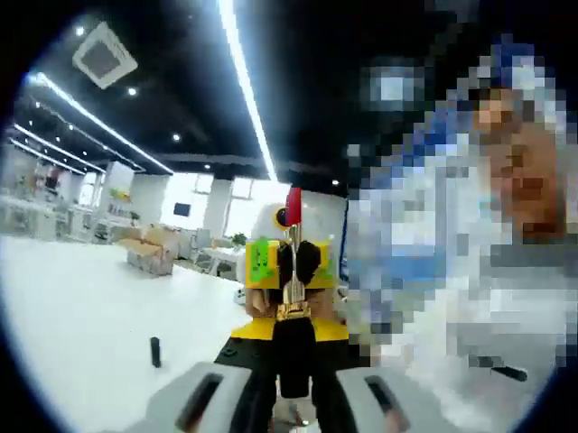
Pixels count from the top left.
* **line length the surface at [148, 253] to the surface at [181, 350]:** 21 inches
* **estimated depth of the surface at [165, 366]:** 8 inches
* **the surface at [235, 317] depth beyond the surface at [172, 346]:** 9 inches
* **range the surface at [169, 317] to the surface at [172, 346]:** 5 inches
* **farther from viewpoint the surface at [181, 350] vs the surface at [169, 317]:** the surface at [169, 317]
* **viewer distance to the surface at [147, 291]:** 18 inches
